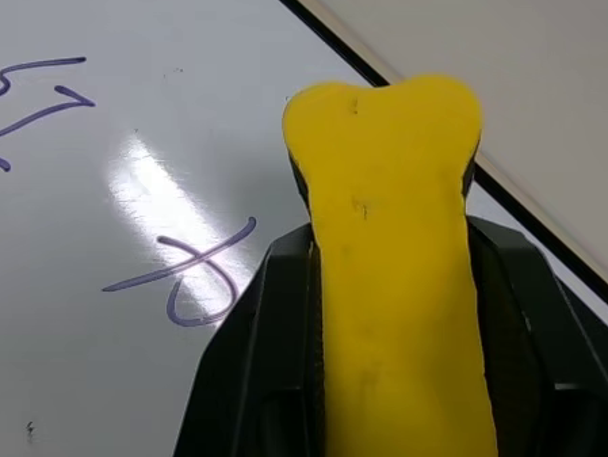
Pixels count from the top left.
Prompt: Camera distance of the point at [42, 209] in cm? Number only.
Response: 14.9

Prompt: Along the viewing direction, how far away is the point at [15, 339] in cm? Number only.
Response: 13.6

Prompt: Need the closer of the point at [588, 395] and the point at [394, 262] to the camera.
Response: point at [588, 395]

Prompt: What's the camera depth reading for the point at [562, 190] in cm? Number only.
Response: 16.6

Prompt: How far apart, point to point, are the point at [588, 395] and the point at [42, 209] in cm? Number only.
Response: 13.8

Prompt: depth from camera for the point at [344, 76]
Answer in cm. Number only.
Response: 17.2

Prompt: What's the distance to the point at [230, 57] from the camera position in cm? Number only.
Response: 17.2

